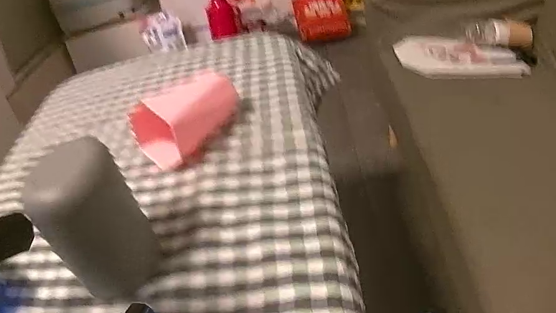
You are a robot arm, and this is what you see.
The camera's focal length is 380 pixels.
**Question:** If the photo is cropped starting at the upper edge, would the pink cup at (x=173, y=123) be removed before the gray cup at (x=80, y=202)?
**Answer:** Yes.

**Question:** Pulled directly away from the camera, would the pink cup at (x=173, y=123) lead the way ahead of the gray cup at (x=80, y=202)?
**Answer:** Yes.

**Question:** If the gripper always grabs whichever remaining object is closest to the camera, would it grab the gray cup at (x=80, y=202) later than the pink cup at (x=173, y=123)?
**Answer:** No.

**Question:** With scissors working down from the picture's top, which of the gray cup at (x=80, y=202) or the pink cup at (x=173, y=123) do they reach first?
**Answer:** The pink cup.

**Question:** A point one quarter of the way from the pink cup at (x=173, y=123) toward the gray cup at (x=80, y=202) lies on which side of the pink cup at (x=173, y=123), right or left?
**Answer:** Left.

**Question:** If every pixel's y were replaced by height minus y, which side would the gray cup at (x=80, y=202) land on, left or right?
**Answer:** Left.

